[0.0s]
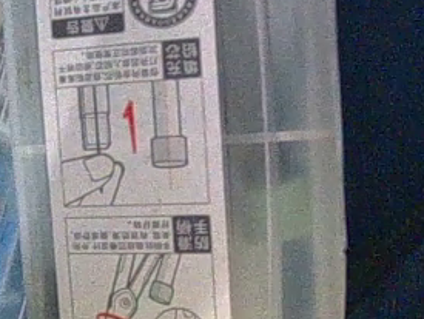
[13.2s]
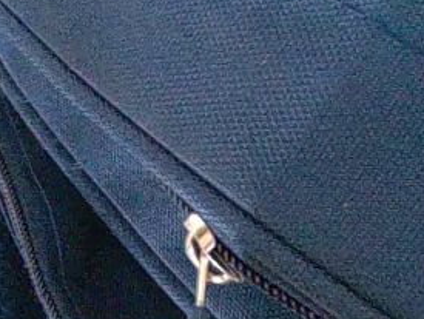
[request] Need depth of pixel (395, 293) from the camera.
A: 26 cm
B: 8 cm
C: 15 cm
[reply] B
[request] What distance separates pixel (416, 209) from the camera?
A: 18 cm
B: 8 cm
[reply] B
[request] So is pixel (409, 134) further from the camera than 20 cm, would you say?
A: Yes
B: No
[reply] B
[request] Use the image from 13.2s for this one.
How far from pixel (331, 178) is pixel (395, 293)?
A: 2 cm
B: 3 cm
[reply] A
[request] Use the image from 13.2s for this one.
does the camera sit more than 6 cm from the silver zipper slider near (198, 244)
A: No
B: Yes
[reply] B
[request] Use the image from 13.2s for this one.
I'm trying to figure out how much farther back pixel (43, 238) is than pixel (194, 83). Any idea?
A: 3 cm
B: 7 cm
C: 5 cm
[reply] C
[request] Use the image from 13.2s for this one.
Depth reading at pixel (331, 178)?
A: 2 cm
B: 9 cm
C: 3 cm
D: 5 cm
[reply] B
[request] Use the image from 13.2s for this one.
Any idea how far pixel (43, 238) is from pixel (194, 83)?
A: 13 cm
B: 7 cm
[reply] B
